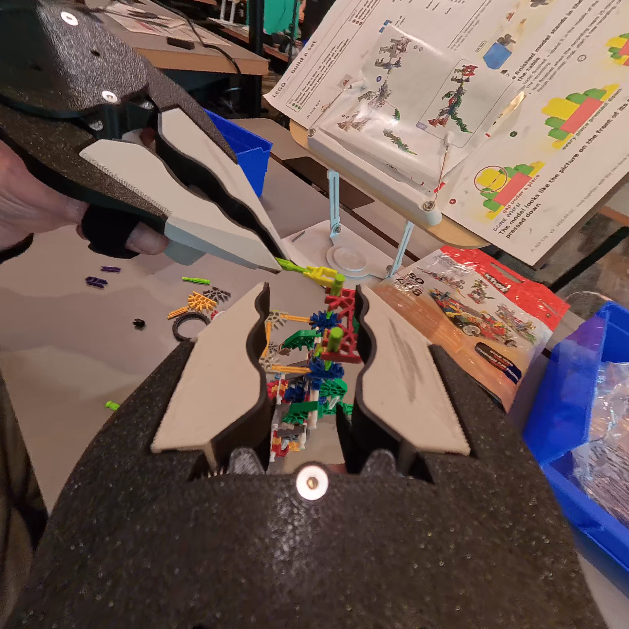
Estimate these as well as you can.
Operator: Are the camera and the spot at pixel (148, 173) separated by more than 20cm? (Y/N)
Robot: N
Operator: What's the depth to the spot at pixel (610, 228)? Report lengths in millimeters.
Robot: About 2954mm from the camera.
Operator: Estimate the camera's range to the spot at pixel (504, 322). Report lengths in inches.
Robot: The camera is 17.6in from the spot at pixel (504, 322).
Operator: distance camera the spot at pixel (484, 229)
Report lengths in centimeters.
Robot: That's 27.5cm.
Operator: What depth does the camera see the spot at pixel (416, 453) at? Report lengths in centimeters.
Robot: It's about 6.2cm away.
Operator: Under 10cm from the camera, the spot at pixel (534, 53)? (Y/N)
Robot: N
